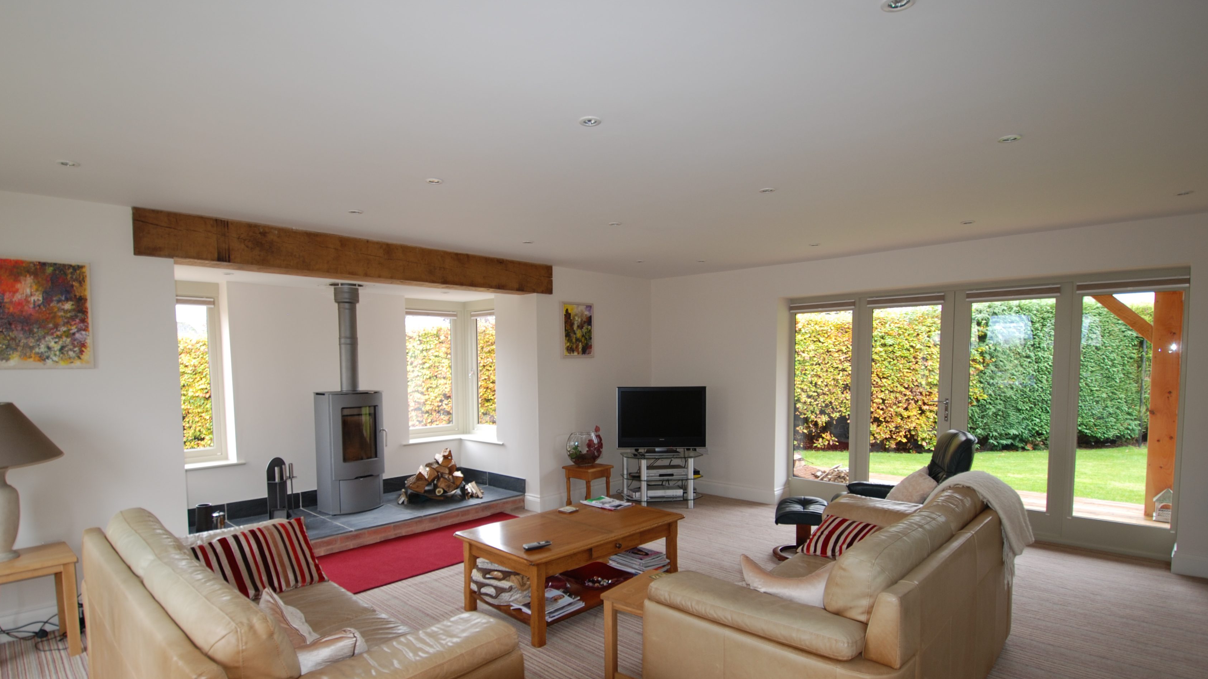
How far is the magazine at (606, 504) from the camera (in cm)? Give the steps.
Edge pixels: (586, 499), (628, 507)
Real size ≈ 30.9 cm
Size in the image = √((628 - 586)² + (507 - 499)²) = 43 px
Focal length ≈ 630 px
Distance from the camera = focal length · real size / size in the image = 630 · 30.9 / 43 = 452.7 cm
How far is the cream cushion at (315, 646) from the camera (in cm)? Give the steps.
Edge pixels: (259, 601), (365, 651)
Real size ≈ 36.8 cm
Size in the image = √((365 - 259)² + (651 - 601)²) = 117 px
Distance from the camera = focal length · real size / size in the image = 630 · 36.8 / 117 = 198.2 cm
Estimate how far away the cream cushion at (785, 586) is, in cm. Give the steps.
Edge pixels: (740, 557), (833, 565)
Real size ≈ 32.9 cm
Size in the image = √((833 - 740)² + (565 - 557)²) = 93 px
Distance from the camera = focal length · real size / size in the image = 630 · 32.9 / 93 = 222.9 cm
